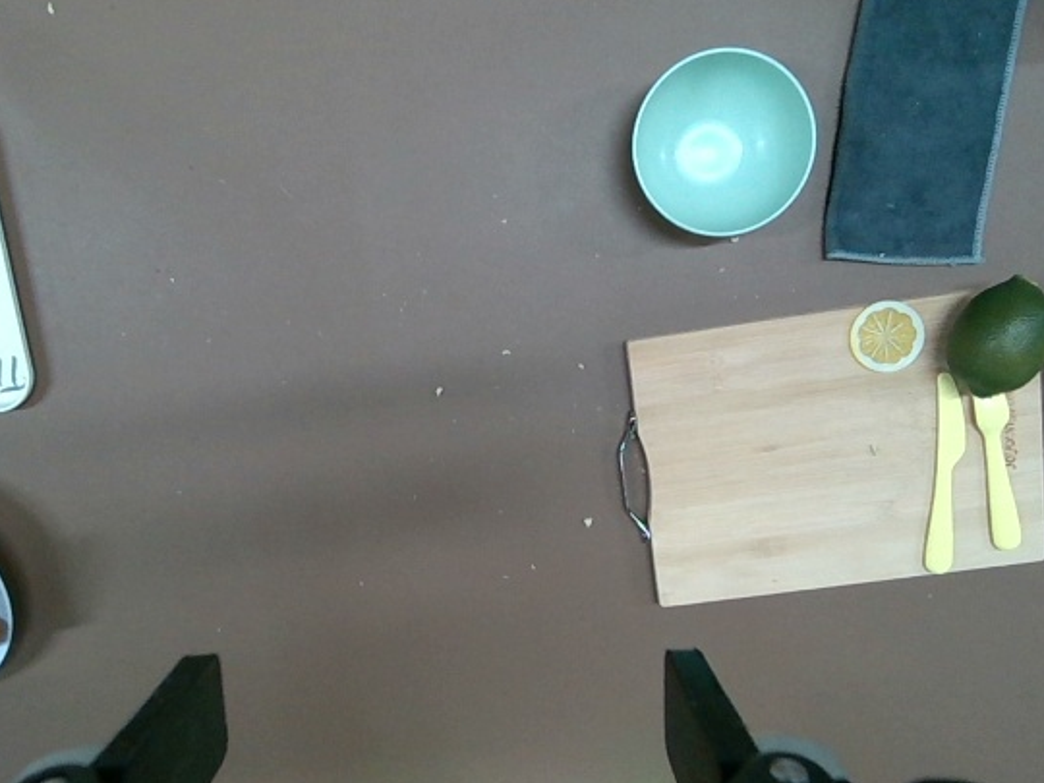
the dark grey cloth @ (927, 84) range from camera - 57.7 centimetres
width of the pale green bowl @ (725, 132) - 13.3 centimetres
